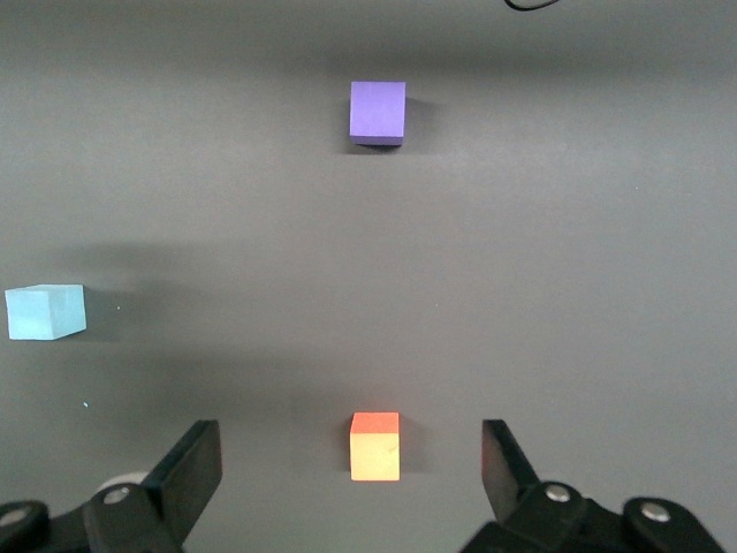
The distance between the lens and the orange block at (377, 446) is 55 centimetres.
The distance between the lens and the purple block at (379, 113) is 50 centimetres.
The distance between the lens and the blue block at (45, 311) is 55 centimetres.
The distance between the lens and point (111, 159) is 58 centimetres.
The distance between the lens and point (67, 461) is 64 centimetres.
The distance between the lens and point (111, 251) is 60 centimetres.
